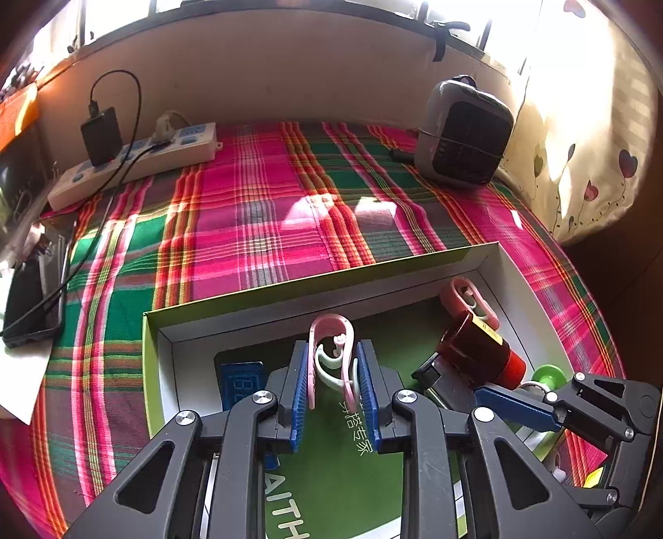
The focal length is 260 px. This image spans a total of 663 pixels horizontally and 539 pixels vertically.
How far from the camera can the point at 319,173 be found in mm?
249

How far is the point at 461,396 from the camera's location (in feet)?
0.38

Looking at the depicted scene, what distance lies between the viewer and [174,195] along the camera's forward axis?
0.20 meters

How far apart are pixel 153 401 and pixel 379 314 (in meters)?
0.13

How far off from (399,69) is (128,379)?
19.58 inches

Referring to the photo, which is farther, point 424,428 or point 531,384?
point 531,384

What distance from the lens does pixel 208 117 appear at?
0.30 metres

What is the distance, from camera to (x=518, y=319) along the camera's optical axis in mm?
160

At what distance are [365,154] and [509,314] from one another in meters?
0.25

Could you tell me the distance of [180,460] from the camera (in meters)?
0.05

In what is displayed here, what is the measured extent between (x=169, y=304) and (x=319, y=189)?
0.16m

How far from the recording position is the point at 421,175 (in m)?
0.29

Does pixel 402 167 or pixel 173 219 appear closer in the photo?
pixel 173 219

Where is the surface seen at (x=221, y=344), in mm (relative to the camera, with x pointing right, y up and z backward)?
(-61, -35, -130)

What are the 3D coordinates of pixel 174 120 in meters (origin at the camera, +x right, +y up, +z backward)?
(-0.208, 0.214, -0.243)

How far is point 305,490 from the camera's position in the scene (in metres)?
0.09

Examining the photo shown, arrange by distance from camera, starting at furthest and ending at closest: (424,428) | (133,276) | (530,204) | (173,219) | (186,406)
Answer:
(530,204), (173,219), (133,276), (186,406), (424,428)

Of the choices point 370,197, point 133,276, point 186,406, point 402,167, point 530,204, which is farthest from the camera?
point 530,204

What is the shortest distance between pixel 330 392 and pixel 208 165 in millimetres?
256

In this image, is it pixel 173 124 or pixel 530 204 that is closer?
pixel 173 124

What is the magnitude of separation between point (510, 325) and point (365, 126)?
0.36 metres

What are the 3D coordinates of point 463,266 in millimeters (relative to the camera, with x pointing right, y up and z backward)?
(102, 12, -177)

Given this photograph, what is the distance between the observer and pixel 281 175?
23.9 cm
